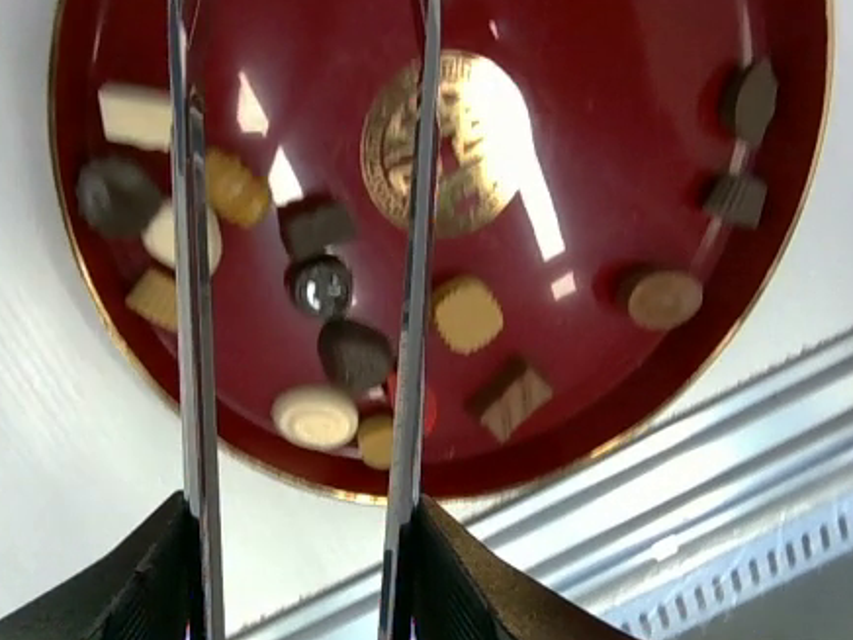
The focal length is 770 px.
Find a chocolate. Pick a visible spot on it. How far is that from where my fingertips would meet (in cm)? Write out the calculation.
Where the fingertips would meet: at (299, 509), depth ≈ 14.9 cm
Chocolate: at (357, 353), depth ≈ 32.3 cm
Forward = object depth - fingertip depth = 32.3 - 14.9 = 17.4 cm
Right of the fingertips ≈ 2.0 cm
Down from the fingertips ≈ -4.4 cm
Straight-line distance = sqrt(forward^2 + right^2 + down^2) = sqrt(17.4^2 + 2.0^2 + (-4.4)^2) = 18.1 cm
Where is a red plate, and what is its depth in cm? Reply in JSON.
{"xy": [591, 63], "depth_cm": 30.5}
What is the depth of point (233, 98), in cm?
29.1
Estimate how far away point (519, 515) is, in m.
0.387
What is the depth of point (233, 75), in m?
0.288
